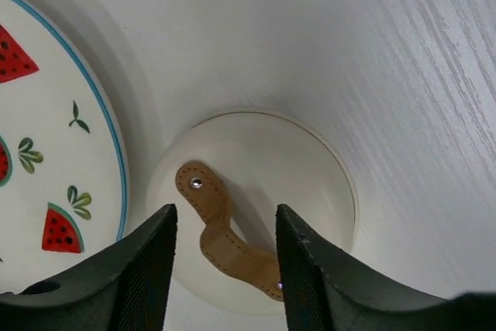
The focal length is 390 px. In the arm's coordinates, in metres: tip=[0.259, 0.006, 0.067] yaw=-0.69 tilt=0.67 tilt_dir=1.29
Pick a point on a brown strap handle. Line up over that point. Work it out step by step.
Brown strap handle: at (214, 228)
Where the gripper would land: (243, 185)
Error right in the image ~ -0.009 m
Error up in the image ~ -0.015 m
Image right, in the arm's axes = (cos(yaw), sin(yaw)) = (cos(-0.69), sin(-0.69)) = (0.771, -0.637)
Image up, in the arm's axes = (-sin(yaw), cos(yaw)) = (0.637, 0.771)
Move = error right * image right + error up * image up = -0.009 * (0.771, -0.637) + (-0.015) * (0.637, 0.771) = (-0.016, -0.006) m
Goal = tip + move = (0.259, 0.006) + (-0.016, -0.006) = (0.243, 0.000) m
Distance to move = sqrt((-0.016)**2 + (-0.006)**2) = 0.017 m
Lined up before the move (within 0.02 m)? 0.017 < 0.02, so yes
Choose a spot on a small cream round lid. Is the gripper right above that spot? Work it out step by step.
Small cream round lid: at (308, 174)
Where the gripper would land: (243, 185)
Error right in the image ~ 0.028 m
Error up in the image ~ 0.007 m
Image right, in the arm's axes = (cos(yaw), sin(yaw)) = (cos(-0.69), sin(-0.69)) = (0.771, -0.637)
Image up, in the arm's axes = (-sin(yaw), cos(yaw)) = (0.637, 0.771)
Move = error right * image right + error up * image up = 0.028 * (0.771, -0.637) + 0.007 * (0.637, 0.771) = (0.026, -0.012) m
Goal = tip + move = (0.259, 0.006) + (0.026, -0.012) = (0.285, -0.006) m
Distance to move = sqrt(0.026**2 + (-0.012)**2) = 0.029 m
Lined up (within 0.02 m)? 0.029 >= 0.02, so no
